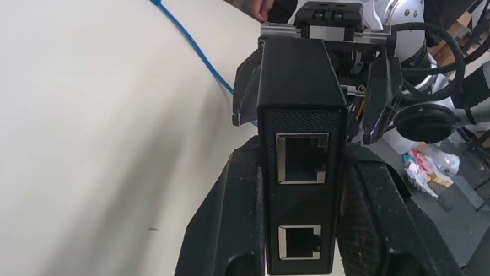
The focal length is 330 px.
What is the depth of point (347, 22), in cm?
16.7
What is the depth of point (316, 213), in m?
0.086
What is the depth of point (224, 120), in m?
0.328
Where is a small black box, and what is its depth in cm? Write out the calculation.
Location: (302, 105)
Edge pixels: (261, 156), (340, 156)
Span in the image = 340 - 261 = 79 px
True span ≈ 1.9 cm
Distance from the camera = focal length · true span / span in the image = 330 · 1.9 / 79 = 7.9 cm
